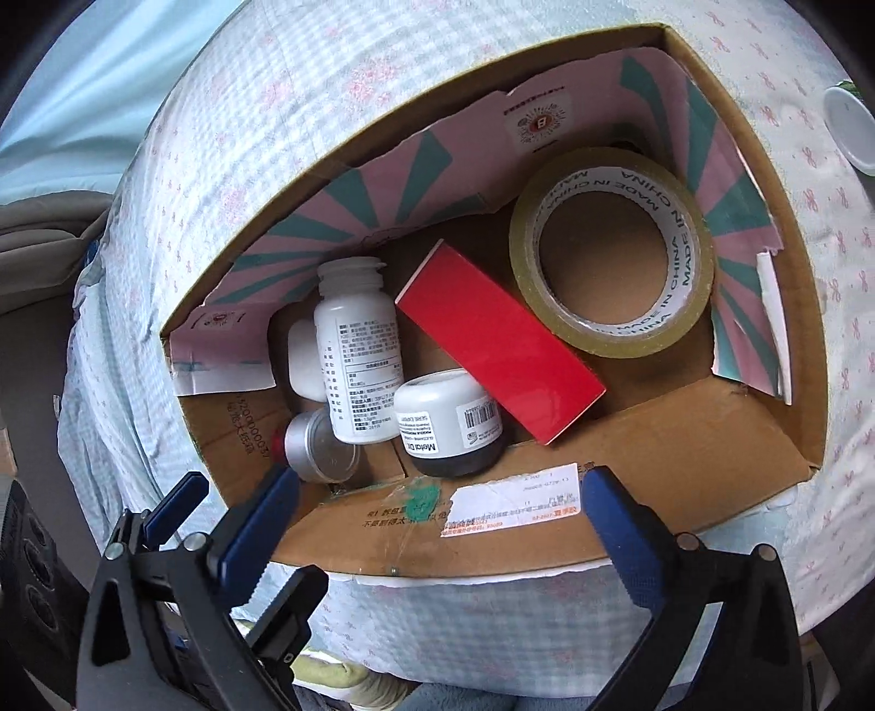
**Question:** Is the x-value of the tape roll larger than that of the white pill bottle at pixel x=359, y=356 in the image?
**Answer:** yes

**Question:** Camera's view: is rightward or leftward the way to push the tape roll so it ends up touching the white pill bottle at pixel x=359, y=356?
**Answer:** leftward

